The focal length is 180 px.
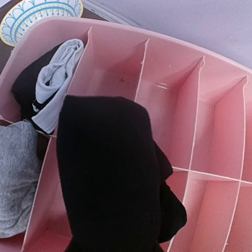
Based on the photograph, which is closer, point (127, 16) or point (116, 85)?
point (116, 85)

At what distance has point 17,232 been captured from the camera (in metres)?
0.11

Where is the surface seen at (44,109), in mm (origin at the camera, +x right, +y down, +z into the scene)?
(-64, -13, 130)

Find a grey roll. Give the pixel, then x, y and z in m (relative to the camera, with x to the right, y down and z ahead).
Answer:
[9,178], at (-0.091, 0.042, 0.115)

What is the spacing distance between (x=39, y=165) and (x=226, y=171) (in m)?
0.19

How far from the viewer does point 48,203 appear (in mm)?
161

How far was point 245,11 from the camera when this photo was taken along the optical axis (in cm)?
16.9

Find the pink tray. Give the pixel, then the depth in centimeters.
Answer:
(214, 157), 20.5 centimeters

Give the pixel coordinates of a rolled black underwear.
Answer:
(109,178)

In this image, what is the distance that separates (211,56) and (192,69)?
0.03 m

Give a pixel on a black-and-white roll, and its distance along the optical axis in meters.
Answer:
(54,84), 0.140 meters

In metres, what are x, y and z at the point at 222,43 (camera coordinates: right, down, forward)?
(0.156, -0.130, 0.237)

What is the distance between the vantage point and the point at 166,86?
0.756 ft

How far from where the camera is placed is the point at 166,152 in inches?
8.29

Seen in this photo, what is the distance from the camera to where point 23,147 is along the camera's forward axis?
123mm

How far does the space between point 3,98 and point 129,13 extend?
0.989 feet

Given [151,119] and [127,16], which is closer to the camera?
[151,119]

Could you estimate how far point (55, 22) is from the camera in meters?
0.15

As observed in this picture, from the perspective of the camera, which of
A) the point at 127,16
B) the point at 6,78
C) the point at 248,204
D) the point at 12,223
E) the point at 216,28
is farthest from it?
the point at 127,16

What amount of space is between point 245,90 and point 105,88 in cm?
18.0

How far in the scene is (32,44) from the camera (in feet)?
0.50
